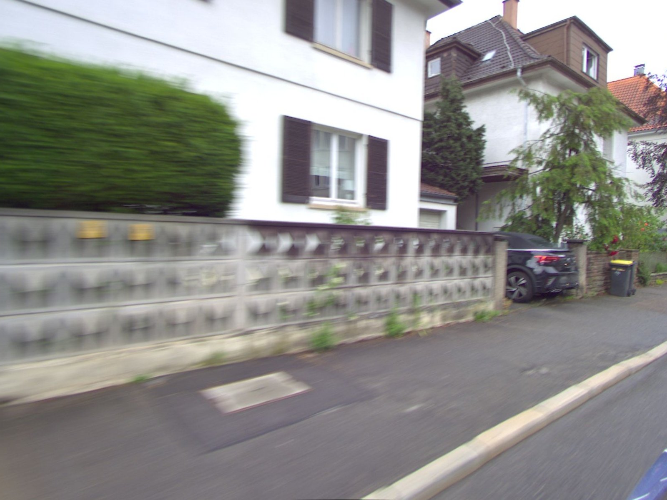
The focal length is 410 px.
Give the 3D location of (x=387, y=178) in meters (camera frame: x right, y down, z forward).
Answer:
(1.31, -1.63, 9.81)

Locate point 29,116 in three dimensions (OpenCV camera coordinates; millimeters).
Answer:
(-2270, -961, 3155)

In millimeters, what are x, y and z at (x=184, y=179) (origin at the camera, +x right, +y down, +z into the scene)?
(-1390, -636, 3896)

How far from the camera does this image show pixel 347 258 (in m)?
5.34

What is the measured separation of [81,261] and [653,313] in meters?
10.0

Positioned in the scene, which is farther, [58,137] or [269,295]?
[269,295]

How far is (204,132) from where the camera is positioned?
4.01m

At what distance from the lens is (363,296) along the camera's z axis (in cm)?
553

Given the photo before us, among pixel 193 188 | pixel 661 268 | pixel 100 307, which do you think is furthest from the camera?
pixel 661 268

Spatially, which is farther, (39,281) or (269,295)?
(269,295)

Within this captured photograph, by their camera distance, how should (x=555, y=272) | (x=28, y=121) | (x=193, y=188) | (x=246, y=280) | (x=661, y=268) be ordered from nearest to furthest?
(x=28, y=121) → (x=193, y=188) → (x=246, y=280) → (x=555, y=272) → (x=661, y=268)

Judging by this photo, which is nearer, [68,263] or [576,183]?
[68,263]

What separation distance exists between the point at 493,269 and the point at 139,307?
234 inches

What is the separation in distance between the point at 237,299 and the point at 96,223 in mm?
1503

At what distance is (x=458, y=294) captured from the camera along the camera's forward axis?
22.4ft

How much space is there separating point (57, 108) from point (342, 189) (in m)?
6.92

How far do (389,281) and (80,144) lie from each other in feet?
12.9

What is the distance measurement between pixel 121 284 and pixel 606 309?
354 inches

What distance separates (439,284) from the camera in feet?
21.4

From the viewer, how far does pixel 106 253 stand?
3.76 metres

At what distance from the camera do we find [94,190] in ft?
11.5

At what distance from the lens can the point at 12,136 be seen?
3092 mm

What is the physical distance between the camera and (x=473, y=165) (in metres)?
14.3
